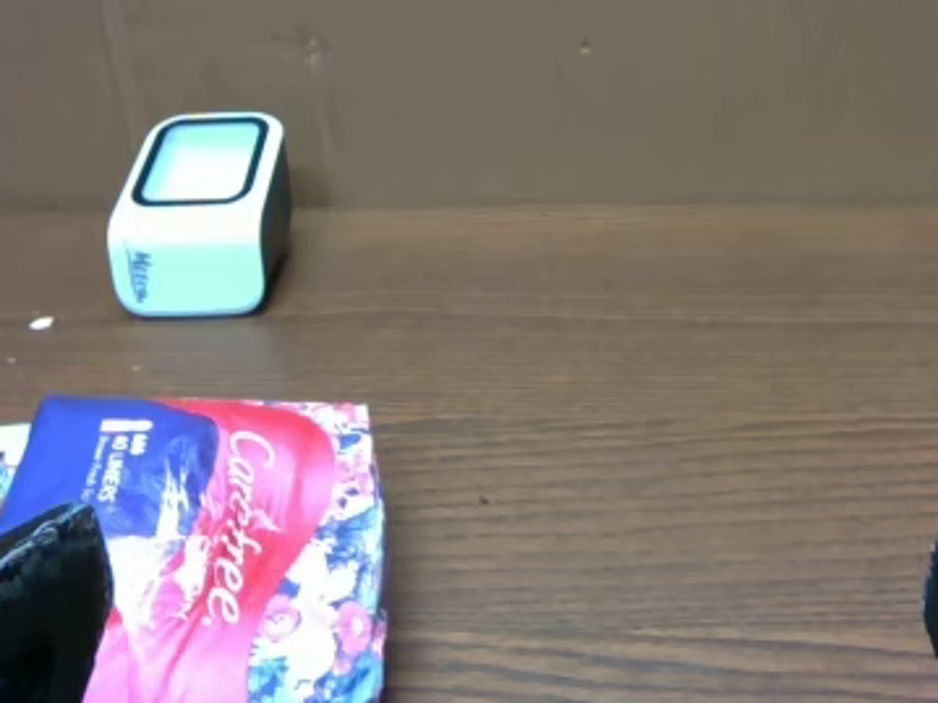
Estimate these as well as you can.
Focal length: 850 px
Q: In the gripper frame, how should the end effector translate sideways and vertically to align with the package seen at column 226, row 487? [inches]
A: Left by 4 inches, down by 5 inches
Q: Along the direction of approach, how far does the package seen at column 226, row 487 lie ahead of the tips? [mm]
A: 142 millimeters
